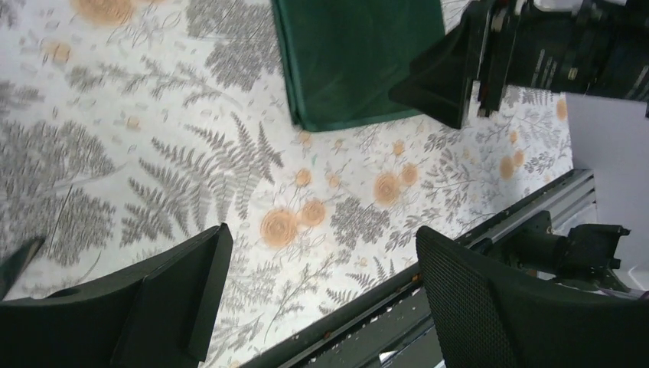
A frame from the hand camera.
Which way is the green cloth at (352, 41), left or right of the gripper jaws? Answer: Right
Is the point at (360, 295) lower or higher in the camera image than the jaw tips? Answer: Lower
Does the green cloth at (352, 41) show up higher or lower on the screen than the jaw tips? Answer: Higher
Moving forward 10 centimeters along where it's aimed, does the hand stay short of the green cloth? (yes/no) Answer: Yes
